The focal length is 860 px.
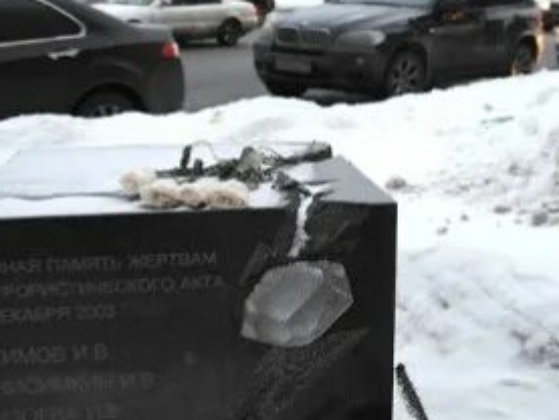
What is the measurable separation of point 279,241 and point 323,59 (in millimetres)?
7727

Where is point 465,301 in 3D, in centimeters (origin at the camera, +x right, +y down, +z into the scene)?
(86, 43, 396)

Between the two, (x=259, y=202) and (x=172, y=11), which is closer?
(x=259, y=202)

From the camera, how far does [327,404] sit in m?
2.52

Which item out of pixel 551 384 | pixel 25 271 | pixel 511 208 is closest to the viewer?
pixel 25 271

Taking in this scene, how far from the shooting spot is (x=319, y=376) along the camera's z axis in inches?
98.2

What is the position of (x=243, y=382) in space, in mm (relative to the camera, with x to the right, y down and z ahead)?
(-100, 486, 2455)

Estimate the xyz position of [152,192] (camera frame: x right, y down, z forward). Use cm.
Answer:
(-35, -5, 242)

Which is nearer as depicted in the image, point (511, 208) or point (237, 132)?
point (511, 208)

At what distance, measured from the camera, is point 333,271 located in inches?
96.6

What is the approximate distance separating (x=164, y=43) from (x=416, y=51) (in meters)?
3.65

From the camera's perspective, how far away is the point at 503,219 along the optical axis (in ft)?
15.5

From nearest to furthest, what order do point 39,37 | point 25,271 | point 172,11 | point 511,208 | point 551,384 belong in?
point 25,271 < point 551,384 < point 511,208 < point 39,37 < point 172,11

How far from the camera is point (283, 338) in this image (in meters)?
2.44

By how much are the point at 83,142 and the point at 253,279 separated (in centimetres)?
426

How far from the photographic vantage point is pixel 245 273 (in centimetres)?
238

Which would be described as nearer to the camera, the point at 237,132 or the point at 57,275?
the point at 57,275

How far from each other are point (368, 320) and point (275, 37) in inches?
326

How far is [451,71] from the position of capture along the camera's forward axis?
10.8 m

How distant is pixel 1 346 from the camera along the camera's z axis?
236 centimetres

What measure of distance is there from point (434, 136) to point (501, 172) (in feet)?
4.51

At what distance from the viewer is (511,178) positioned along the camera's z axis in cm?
536

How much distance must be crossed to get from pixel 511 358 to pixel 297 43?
23.2 feet
